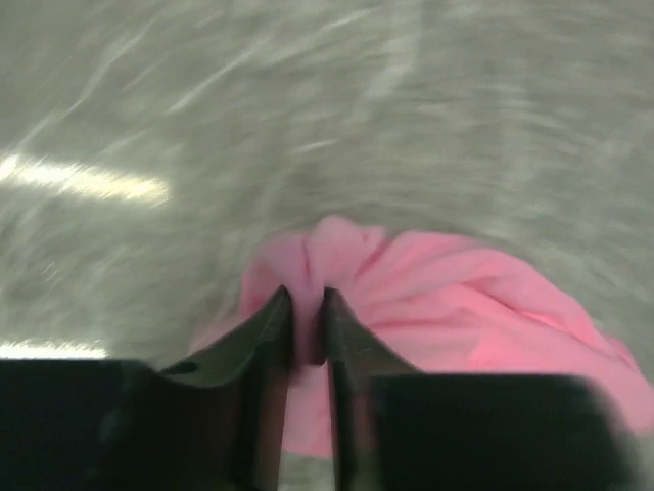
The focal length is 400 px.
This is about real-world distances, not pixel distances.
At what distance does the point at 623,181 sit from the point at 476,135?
0.654 feet

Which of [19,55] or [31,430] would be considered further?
[19,55]

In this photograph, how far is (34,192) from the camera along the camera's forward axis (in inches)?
8.91

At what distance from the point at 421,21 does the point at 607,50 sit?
0.226 metres

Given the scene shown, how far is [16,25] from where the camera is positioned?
0.222 metres

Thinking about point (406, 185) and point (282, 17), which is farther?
point (406, 185)

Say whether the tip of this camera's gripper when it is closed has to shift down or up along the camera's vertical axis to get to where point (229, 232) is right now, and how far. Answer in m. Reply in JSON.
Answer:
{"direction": "up", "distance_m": 0.028}

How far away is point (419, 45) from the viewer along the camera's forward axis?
320mm

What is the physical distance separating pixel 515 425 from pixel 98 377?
0.111ft

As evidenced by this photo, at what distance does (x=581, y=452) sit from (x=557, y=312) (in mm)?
344

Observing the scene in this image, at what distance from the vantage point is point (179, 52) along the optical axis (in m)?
0.254

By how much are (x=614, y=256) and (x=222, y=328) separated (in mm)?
401

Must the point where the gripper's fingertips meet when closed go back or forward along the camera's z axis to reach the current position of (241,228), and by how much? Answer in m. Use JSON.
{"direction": "forward", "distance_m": 0.121}

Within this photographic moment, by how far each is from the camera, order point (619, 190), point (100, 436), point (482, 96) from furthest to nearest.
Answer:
point (619, 190)
point (482, 96)
point (100, 436)

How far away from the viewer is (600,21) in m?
0.398

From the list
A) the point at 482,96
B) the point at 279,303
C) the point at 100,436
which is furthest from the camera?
the point at 482,96

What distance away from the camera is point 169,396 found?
0.041 meters

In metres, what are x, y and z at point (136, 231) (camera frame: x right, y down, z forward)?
(-0.117, -0.010, 0.246)

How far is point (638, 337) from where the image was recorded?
1.407 ft

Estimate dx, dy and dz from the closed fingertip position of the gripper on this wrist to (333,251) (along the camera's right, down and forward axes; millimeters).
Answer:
(11, -16, 127)

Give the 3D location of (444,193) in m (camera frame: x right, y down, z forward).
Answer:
(0.098, -0.045, 0.330)

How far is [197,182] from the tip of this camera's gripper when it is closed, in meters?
0.147

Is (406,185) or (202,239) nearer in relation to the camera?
(202,239)

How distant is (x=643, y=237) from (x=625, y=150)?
97 millimetres

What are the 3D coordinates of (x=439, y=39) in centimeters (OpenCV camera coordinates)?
(9.4, -17.2, 32.7)

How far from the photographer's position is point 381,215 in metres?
0.309

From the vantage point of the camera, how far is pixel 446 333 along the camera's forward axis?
292 millimetres
